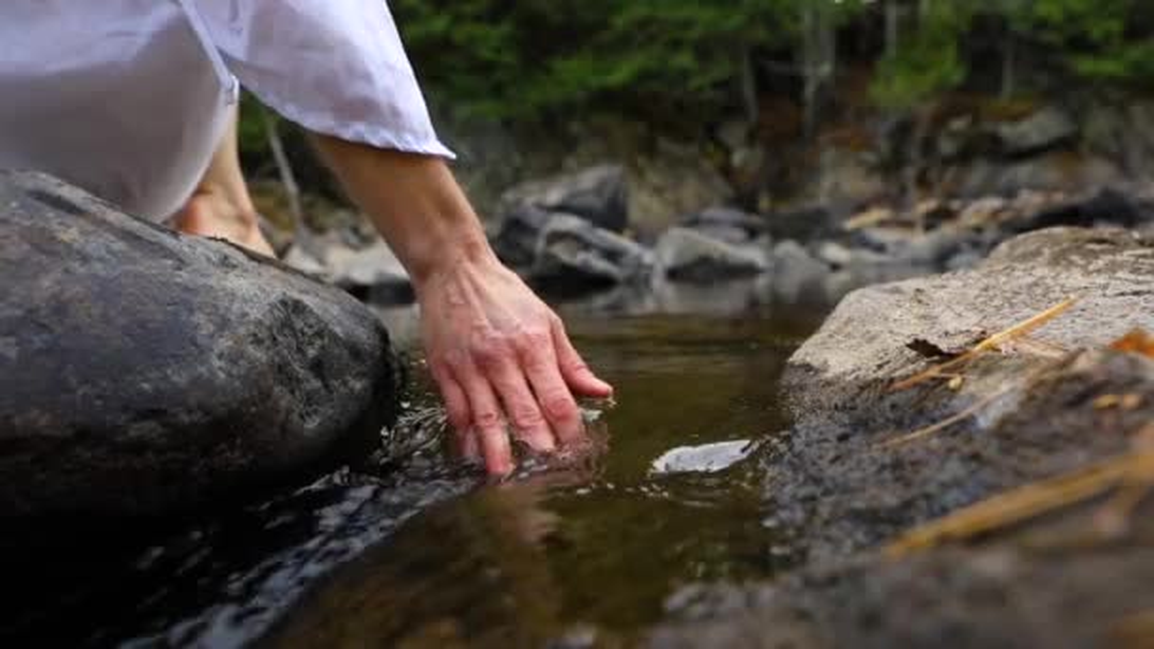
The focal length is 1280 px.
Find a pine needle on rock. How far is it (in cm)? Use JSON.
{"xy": [987, 346], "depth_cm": 68.3}
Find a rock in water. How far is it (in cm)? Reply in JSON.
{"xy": [577, 196], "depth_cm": 486.0}
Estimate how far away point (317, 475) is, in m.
0.762
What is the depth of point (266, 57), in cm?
78.3
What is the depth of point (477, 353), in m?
0.787
